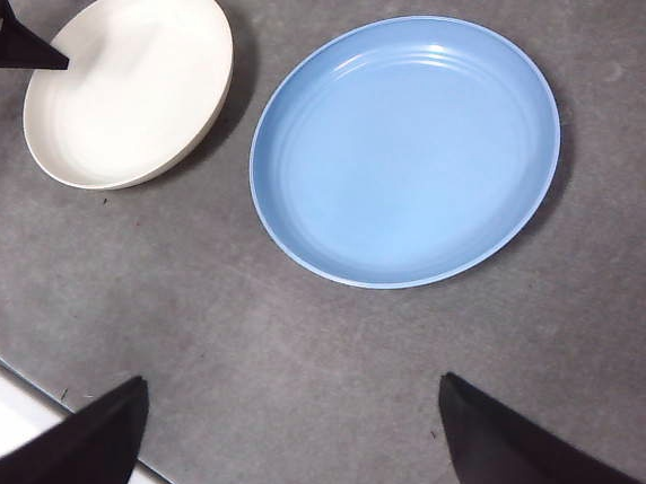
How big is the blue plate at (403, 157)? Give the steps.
Real size ≈ 19.7 cm
Edge pixels: (263, 222), (545, 81)
Size in the image = √((545 − 263)² + (222 − 81)²) = 315 px
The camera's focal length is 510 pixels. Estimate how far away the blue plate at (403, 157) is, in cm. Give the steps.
Distance from the camera = focal length × real size / size in the image = 510 × 19.7 / 315 = 31.9 cm
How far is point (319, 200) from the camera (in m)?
0.362
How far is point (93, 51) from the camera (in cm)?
46.8
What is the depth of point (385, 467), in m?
0.299
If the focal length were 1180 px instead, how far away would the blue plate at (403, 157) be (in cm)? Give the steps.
Distance from the camera = focal length × real size / size in the image = 1180 × 19.7 / 315 = 73.8 cm
